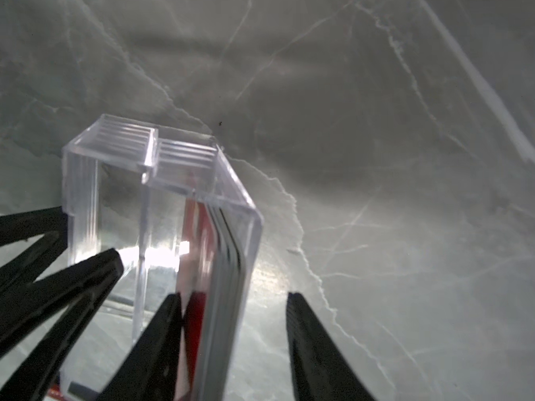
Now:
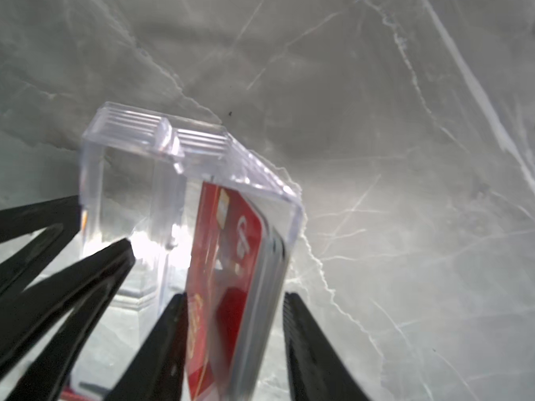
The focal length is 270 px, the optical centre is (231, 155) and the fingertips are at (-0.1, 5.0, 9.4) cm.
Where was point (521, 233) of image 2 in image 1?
out of view
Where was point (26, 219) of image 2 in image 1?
[21, 226]
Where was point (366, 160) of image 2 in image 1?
[365, 171]
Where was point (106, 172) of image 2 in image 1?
[103, 182]
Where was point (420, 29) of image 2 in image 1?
[418, 30]
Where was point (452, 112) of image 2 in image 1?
[460, 119]
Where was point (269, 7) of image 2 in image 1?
[255, 16]
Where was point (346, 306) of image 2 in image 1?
[350, 328]
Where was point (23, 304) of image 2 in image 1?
[3, 308]
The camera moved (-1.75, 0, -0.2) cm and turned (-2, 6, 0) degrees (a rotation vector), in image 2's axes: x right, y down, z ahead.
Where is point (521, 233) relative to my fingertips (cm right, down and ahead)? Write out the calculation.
Same point in image 1: out of view, so can't triangulate
Estimated depth ≈ 13.9 cm
Right of the camera ≈ 15.0 cm
Down from the camera ≈ 3.8 cm
From the fingertips = (right, down, depth) − fingertips = (15.0, 3.8, 13.9) − (-0.1, 5.0, 9.4) = (15.1, -1.2, 4.5) cm
Is that point where the fingertips would close? no
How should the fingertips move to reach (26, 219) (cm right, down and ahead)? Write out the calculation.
Same point in image 1: (21, 226)
Lens distortion: small
Without the rotation = (21, 226) rotated by (2, -6, 0) degrees = (-26, 222)
Shift in x = -26 − 26 = -52 px
Pixels from centre = -26 − 231 = -257 px
Depth = (focal length × move right − pixels from centre × move ahead) ÷ shift = (270 × (-1.75) − (-257) × (-0.2)) ÷ (-52) = (-472.5 − 51.4) ÷ (-52) = -523.9 ÷ (-52) = 10.1 cm
Right of the camera = (x − centre x) × depth ÷ focal length = (26 − 231) × 10.1 ÷ 270 = -7.7 cm
Down from the camera = (y − centre y) × depth ÷ focal length = (219 − 155) × 10.1 ÷ 270 = 2.4 cm
From the fingertips = (right, down, depth) − fingertips = (-7.7, 2.4, 10.1) − (-0.1, 5.0, 9.4) = (-7.6, -2.6, 0.7) cm
Is that point where the fingertips would close? no
